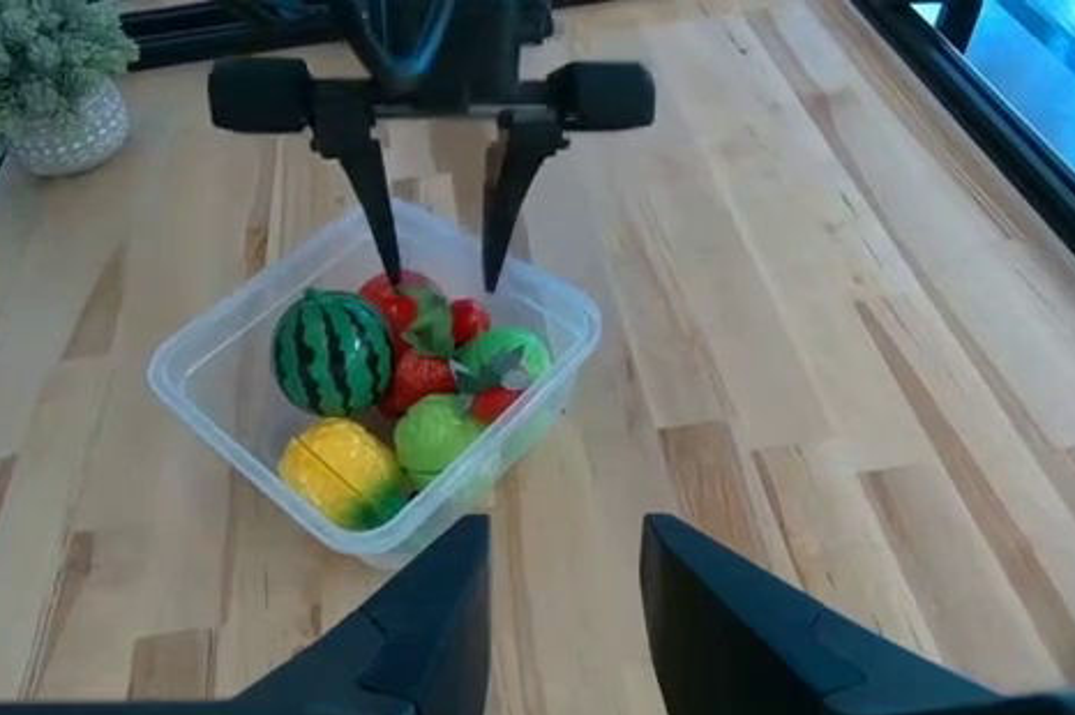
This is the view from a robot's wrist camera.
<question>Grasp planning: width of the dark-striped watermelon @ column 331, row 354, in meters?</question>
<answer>0.057</answer>
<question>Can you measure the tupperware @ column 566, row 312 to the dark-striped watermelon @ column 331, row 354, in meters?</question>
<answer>0.117</answer>
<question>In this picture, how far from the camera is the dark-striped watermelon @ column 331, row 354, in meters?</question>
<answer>0.368</answer>
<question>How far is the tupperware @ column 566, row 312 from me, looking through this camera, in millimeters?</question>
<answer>380</answer>
